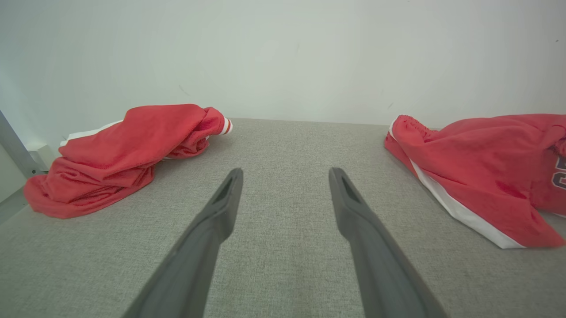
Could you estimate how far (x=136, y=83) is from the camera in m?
0.599

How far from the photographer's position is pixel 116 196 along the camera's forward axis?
0.245 meters

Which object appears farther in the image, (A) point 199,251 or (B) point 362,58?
(B) point 362,58

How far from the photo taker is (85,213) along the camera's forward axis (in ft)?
0.756

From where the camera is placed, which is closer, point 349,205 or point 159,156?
point 349,205

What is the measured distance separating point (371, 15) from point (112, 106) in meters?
0.760

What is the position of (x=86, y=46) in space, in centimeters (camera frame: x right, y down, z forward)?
(-53.7, -33.3, 55.3)

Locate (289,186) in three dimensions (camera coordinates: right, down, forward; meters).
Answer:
(0.008, 0.022, 0.265)

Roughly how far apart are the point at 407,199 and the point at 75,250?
35.2 cm

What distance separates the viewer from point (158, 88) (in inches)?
23.78

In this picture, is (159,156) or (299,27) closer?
(159,156)

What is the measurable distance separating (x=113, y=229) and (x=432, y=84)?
72.5cm

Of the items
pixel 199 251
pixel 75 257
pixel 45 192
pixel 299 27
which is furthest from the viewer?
pixel 299 27

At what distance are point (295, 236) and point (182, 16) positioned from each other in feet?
1.947

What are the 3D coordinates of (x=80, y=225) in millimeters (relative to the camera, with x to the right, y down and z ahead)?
(-217, 61, 221)

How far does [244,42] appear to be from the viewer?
534 millimetres

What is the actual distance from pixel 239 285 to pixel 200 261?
13.1 centimetres

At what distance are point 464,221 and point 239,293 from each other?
23.5 centimetres

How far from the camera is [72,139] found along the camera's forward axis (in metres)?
0.244

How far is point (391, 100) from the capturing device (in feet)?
1.927

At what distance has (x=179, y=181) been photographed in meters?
0.273

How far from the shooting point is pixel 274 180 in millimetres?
273

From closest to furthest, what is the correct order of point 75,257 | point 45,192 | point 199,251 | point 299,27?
point 199,251
point 75,257
point 45,192
point 299,27
